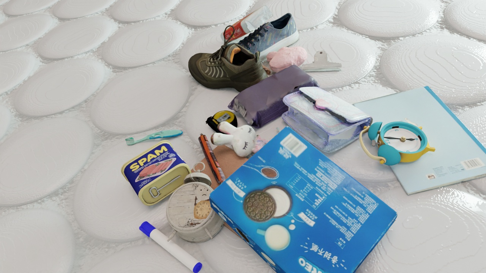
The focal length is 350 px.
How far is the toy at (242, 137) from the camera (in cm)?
73.3
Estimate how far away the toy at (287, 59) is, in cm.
91.8
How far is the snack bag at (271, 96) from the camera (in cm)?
81.4
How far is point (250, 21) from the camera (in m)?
0.928
